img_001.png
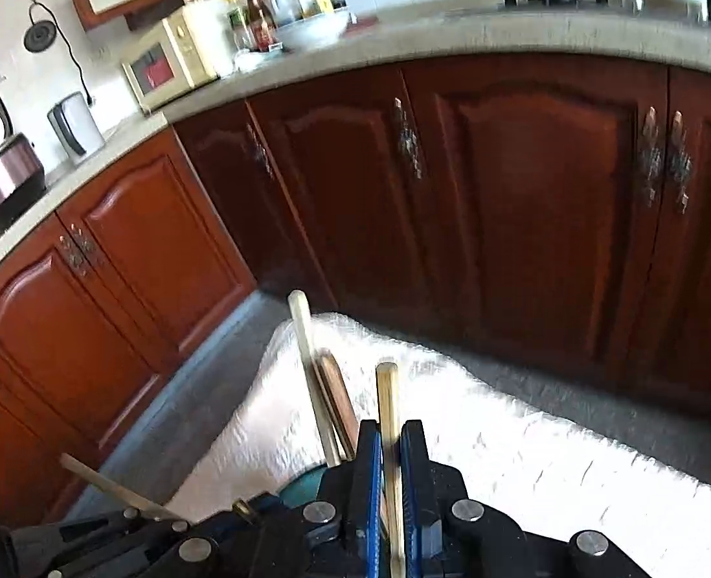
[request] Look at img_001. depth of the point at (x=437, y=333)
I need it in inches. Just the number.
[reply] 39.2
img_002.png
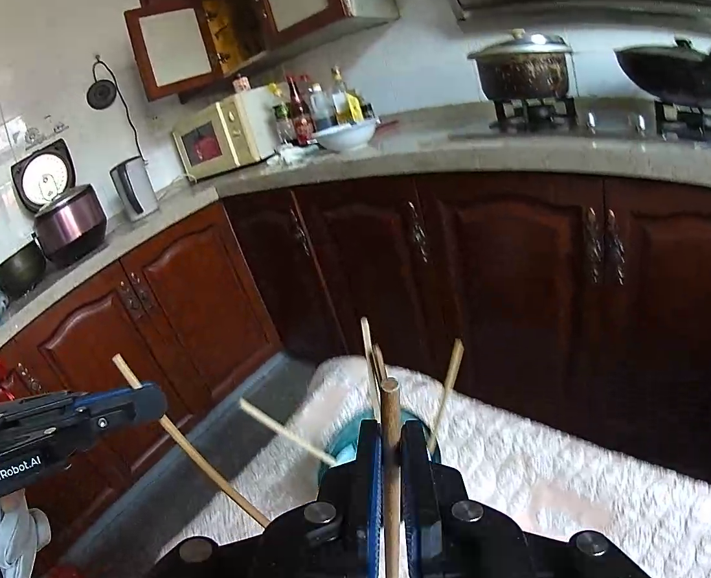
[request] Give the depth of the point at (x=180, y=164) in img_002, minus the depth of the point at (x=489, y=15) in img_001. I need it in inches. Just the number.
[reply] 50.7
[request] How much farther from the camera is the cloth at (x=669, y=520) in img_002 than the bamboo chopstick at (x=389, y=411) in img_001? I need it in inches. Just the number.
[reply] 5.3
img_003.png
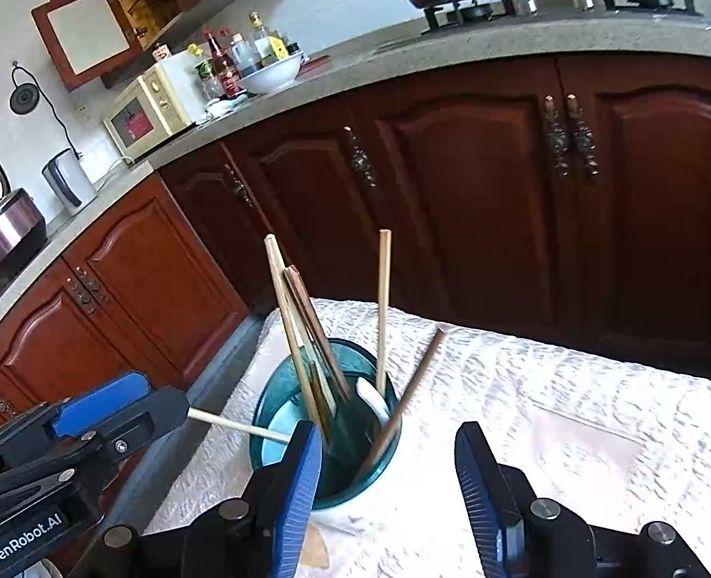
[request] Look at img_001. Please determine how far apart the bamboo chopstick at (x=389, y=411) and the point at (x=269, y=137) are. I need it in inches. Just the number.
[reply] 33.6
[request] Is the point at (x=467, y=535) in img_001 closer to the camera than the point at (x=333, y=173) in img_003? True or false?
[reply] True
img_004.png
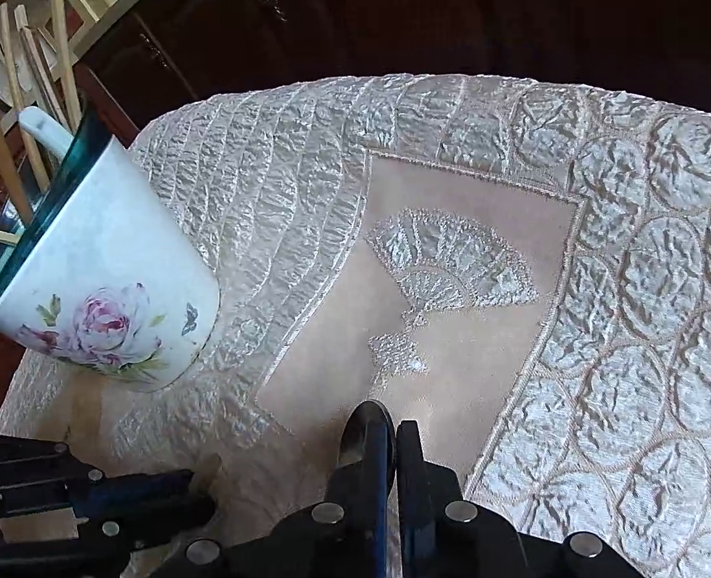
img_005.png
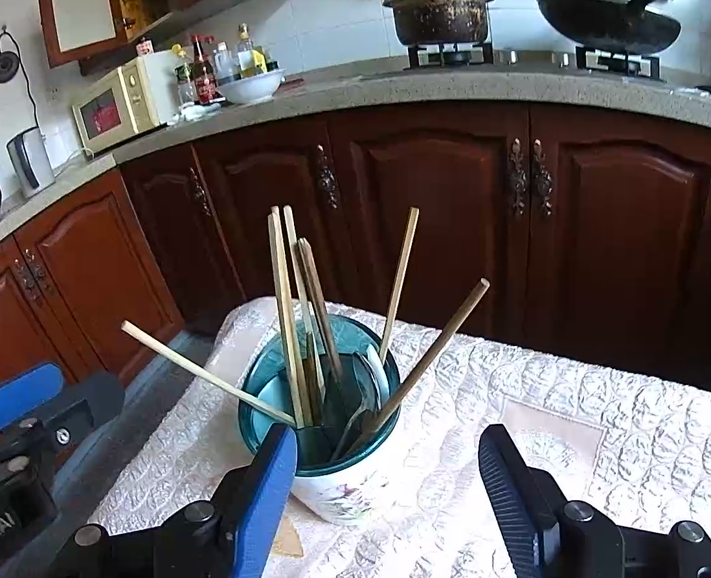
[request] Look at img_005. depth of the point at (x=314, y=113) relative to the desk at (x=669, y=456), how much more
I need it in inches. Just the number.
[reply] 20.1
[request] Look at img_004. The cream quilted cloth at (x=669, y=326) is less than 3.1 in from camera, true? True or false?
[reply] False
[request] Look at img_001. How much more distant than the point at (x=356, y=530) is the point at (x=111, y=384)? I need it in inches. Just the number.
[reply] 38.1
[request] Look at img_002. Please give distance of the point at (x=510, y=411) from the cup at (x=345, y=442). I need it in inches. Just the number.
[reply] 31.3
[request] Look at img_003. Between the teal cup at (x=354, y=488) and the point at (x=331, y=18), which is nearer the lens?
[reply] teal cup at (x=354, y=488)
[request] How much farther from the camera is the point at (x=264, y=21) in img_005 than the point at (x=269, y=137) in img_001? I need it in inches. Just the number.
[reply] 13.9
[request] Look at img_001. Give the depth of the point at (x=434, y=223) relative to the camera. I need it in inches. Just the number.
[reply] 29.6
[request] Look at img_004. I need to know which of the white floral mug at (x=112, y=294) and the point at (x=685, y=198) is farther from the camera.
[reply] white floral mug at (x=112, y=294)
